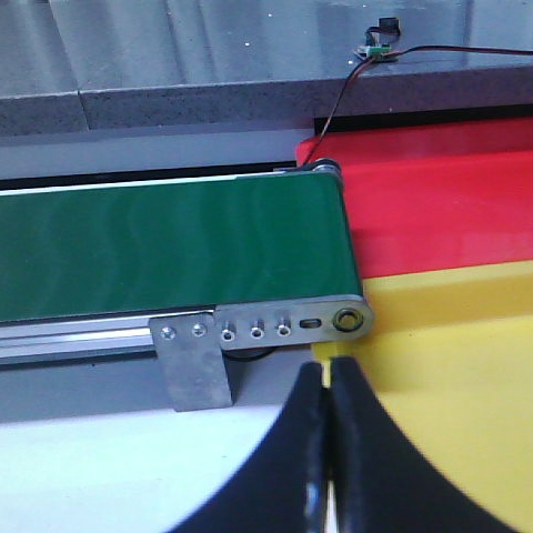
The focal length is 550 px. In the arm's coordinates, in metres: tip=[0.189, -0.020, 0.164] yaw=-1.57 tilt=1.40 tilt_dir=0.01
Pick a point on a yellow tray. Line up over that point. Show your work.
Yellow tray: at (531, 374)
Spot straight below the gripper: below the image
Offset right in the image ~ 0.106 m
Offset up in the image ~ 0.156 m
Image right, in the arm's axes = (cos(yaw), sin(yaw)) = (cos(-1.57), sin(-1.57)) = (0.001, -1.000)
Image up, in the arm's axes = (-sin(yaw), cos(yaw)) = (1.000, 0.001)
Move = offset right * image right + offset up * image up = 0.106 * (0.001, -1.000) + 0.156 * (1.000, 0.001) = (0.156, -0.106) m
Goal = tip + move = (0.189, -0.020) + (0.156, -0.106) = (0.345, -0.126) m
Length of the move = sqrt(0.156**2 + (-0.106)**2) = 0.189 m
Already lined up (within 0.02 m)? 0.189 >= 0.02, so no
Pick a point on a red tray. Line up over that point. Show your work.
Red tray: at (489, 191)
Spot straight below the gripper: below the image
Offset right in the image ~ 0.140 m
Offset up in the image ~ 0.390 m
Image right, in the arm's axes = (cos(yaw), sin(yaw)) = (cos(-1.57), sin(-1.57)) = (0.001, -1.000)
Image up, in the arm's axes = (-sin(yaw), cos(yaw)) = (1.000, 0.001)
Move = offset right * image right + offset up * image up = 0.140 * (0.001, -1.000) + 0.390 * (1.000, 0.001) = (0.390, -0.140) m
Goal = tip + move = (0.189, -0.020) + (0.390, -0.140) = (0.579, -0.160) m
Length of the move = sqrt(0.390**2 + (-0.140)**2) = 0.414 m
Already lined up (within 0.02 m)? 0.414 >= 0.02, so no
